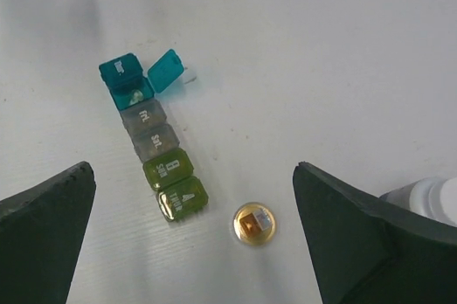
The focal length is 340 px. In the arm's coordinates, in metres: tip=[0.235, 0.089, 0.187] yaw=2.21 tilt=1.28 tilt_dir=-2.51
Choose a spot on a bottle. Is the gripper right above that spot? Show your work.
Bottle: at (446, 200)
Going straight down, the gripper lands at: (190, 224)
Offset right in the picture ≈ 0.180 m
Offset up in the picture ≈ 0.006 m
Picture right, in the arm's axes = (cos(yaw), sin(yaw)) = (cos(2.21), sin(2.21)) = (-0.597, 0.803)
Picture up, in the arm's axes = (-sin(yaw), cos(yaw)) = (-0.803, -0.597)
Move = offset right × picture right + offset up × picture up = 0.180 × (-0.597, 0.803) + 0.006 × (-0.803, -0.597) = (-0.112, 0.141) m
Goal = tip + move = (0.235, 0.089) + (-0.112, 0.141) = (0.123, 0.230) m
Length of the move = √((-0.112)² + 0.141²) = 0.180 m
Lined up (within 0.02 m)? 0.180 ≥ 0.02, so no
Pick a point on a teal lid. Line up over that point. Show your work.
Teal lid: at (168, 67)
Going straight down, the gripper lands at: (190, 224)
Offset right in the picture ≈ -0.023 m
Offset up in the picture ≈ 0.140 m
Picture right, in the arm's axes = (cos(yaw), sin(yaw)) = (cos(2.21), sin(2.21)) = (-0.597, 0.803)
Picture up, in the arm's axes = (-sin(yaw), cos(yaw)) = (-0.803, -0.597)
Move = offset right × picture right + offset up × picture up = -0.023 × (-0.597, 0.803) + 0.140 × (-0.803, -0.597) = (-0.099, -0.102) m
Goal = tip + move = (0.235, 0.089) + (-0.099, -0.102) = (0.136, -0.013) m
Length of the move = √((-0.099)² + (-0.102)²) = 0.142 m
Lined up already (within 0.02 m)? 0.142 ≥ 0.02, so no
